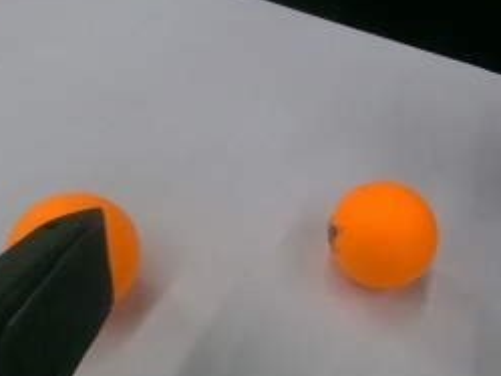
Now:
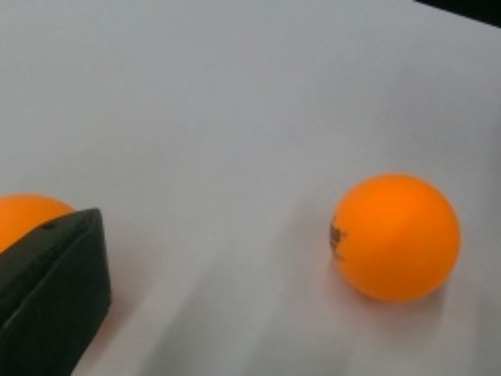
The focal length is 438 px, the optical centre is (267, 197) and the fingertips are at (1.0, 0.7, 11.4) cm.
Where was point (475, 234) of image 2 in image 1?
[454, 236]
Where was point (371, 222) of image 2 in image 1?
[363, 219]
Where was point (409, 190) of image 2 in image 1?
[396, 194]
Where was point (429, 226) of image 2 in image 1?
[412, 224]
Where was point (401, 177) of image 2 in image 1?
[389, 184]
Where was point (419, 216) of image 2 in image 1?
[404, 215]
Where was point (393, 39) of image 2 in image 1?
[382, 75]
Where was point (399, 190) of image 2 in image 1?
[387, 194]
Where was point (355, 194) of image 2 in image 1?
[349, 196]
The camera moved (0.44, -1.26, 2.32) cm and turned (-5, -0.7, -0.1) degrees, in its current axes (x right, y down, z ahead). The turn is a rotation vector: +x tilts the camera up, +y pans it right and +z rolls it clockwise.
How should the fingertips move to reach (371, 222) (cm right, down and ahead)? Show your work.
In image 1: (363, 219)
Lens distortion: small
Without the rotation = (363, 219) rotated by (5, 0.7, 0.1) degrees = (369, 181)
Parallax in y = 181 - 222 = -41 px
Pixels from centre = 181 - 197 = -16 px
Depth = (focal length * move down - pixels from centre * move ahead) / parallax = (438 * (-1.26) - (-16) * 2.32) / (-41) = (-551.88 - (-37.12)) / (-41) = -514.76 / (-41) = 12.6 cm
Right of the camera = (x - centre x) * depth / focal length = (371 - 267) * 12.6 / 438 = 3.0 cm
Down from the camera = (y - centre y) * depth / focal length = (222 - 197) * 12.6 / 438 = 0.7 cm
Offset = (right, down, depth) - fingertips = (3.0, 0.7, 12.6) - (1.0, 0.7, 11.4) = (2.0, 0.0, 1.2) cm
Between the fingers? maybe
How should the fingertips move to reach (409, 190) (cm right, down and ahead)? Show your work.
In image 1: (396, 194)
Lens distortion: small
Without the rotation = (396, 194) rotated by (5, 0.7, 0.1) degrees = (402, 156)
Parallax in y = 156 - 190 = -34 px
Pixels from centre = 156 - 197 = -41 px
Depth = (focal length * move down - pixels from centre * move ahead) / parallax = (438 * (-1.26) - (-41) * 2.32) / (-34) = (-551.88 - (-95.12)) / (-34) = -456.76 / (-34) = 13.4 cm
Right of the camera = (x - centre x) * depth / focal length = (409 - 267) * 13.4 / 438 = 4.3 cm
Down from the camera = (y - centre y) * depth / focal length = (190 - 197) * 13.4 / 438 = -0.2 cm
Offset = (right, down, depth) - fingertips = (4.3, -0.2, 13.4) - (1.0, 0.7, 11.4) = (3.3, -0.9, 2.0) cm
Between the fingers? no
